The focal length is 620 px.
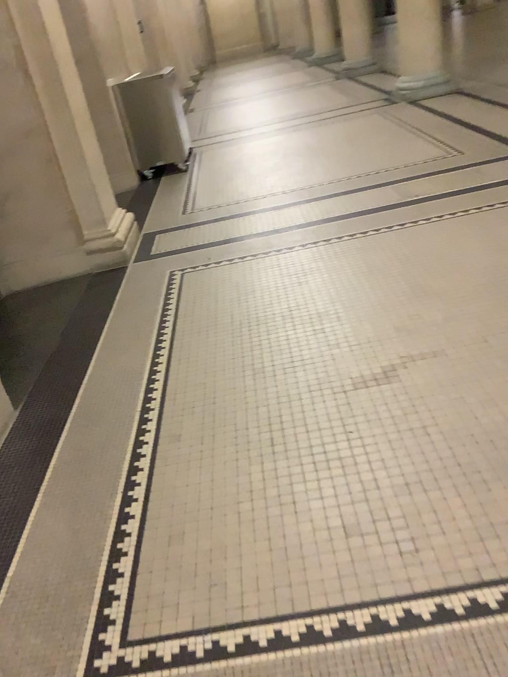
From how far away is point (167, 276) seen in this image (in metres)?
4.01

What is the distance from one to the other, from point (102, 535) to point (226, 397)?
0.80m

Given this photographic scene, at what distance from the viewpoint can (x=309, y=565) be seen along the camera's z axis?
1.70m

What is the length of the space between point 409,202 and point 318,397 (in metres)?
2.44

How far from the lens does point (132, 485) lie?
2.16 metres

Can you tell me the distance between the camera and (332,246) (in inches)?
154

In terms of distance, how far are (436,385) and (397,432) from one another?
0.31m

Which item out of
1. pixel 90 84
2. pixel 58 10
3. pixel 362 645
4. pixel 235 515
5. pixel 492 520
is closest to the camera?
pixel 362 645

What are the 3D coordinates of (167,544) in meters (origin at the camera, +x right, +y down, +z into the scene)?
(-0.26, 0.62, 1.87)

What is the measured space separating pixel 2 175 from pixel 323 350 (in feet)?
8.30

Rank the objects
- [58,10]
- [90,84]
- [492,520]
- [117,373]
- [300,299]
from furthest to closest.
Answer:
[90,84] → [58,10] → [300,299] → [117,373] → [492,520]

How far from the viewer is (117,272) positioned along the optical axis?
4304mm

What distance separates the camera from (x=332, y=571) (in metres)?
1.66

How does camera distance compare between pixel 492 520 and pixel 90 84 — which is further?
pixel 90 84

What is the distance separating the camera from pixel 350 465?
2.04 meters

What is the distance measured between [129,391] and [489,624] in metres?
1.75

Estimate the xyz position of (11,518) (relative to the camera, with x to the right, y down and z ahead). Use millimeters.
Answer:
(-831, 615, 2122)

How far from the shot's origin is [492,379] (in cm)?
230

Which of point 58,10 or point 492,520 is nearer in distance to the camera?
point 492,520

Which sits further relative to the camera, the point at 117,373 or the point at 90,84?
the point at 90,84

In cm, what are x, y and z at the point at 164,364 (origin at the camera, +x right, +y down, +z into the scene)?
(-42, 12, 291)

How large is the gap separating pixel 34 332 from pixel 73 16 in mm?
2240

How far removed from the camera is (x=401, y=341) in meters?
2.70
